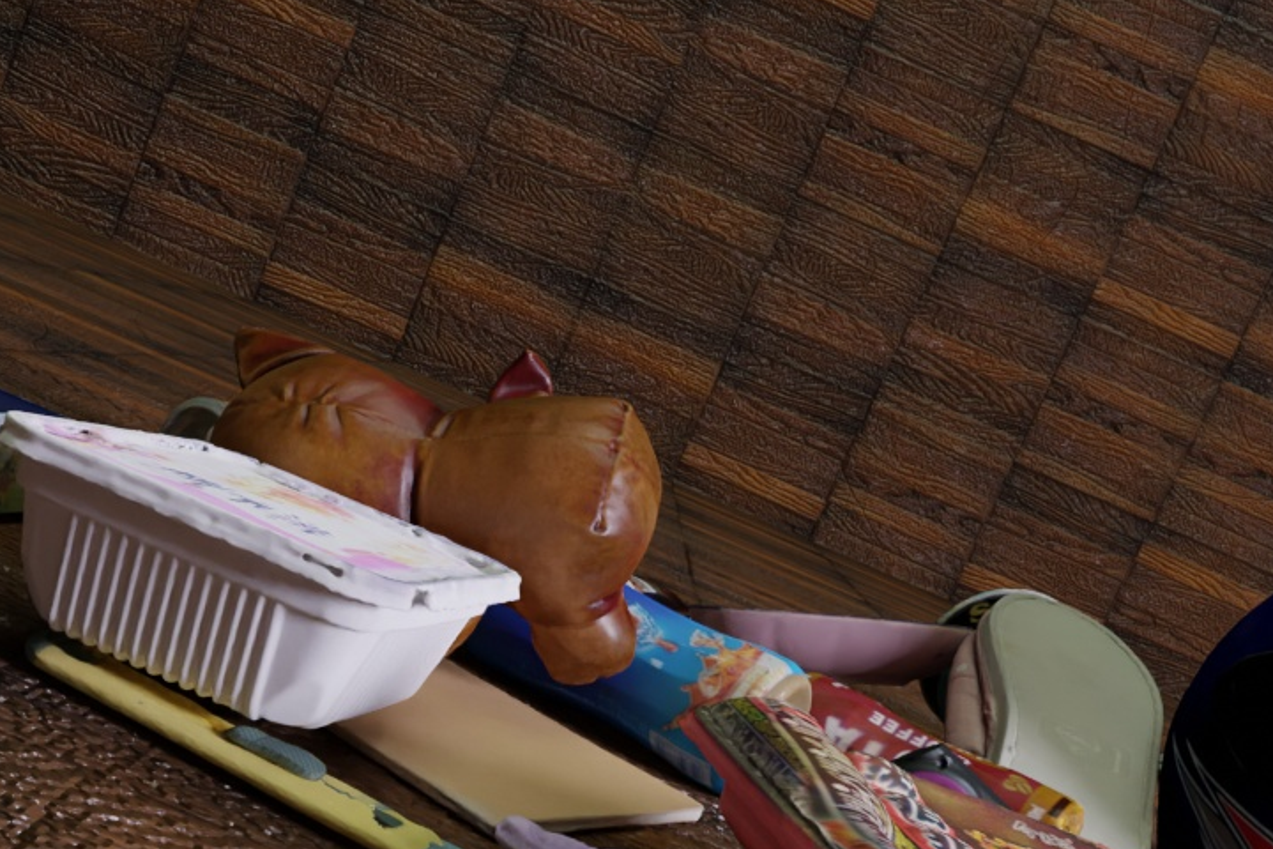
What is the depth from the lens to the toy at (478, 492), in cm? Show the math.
Opposite edges: (234, 348), (634, 622)
True size across the view ≈ 20.1 cm
Apparent size = √((634 − 234)² + (622 − 348)²) = 485 px
Focal length ≈ 1620 px
Depth = focal length × true size / apparent size = 1620 × 20.1 / 485 = 67.1 cm
